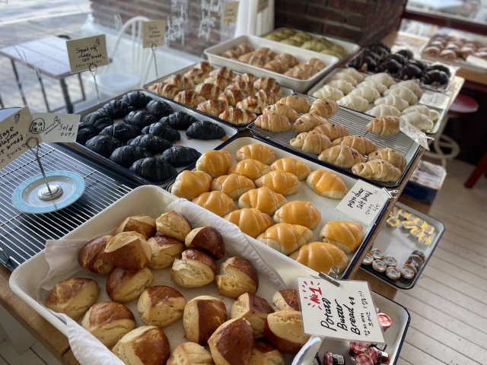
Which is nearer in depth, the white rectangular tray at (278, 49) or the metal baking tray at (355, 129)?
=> the metal baking tray
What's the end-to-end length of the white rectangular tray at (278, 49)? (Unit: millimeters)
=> ~377 millimeters
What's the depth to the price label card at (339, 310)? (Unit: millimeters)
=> ~665 millimeters
